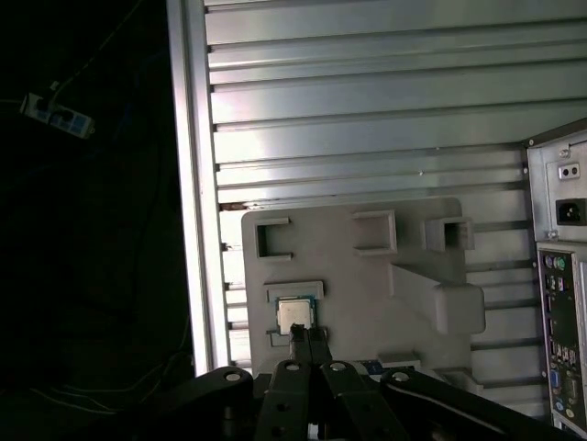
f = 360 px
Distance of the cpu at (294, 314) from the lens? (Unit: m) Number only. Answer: 0.345
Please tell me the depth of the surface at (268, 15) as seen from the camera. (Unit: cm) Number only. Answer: 36.3
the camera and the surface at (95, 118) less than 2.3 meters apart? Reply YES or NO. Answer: YES
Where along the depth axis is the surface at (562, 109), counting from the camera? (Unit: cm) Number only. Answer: 35.9
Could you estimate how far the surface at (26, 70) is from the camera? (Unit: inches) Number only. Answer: 47.4
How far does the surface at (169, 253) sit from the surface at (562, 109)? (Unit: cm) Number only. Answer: 111.0
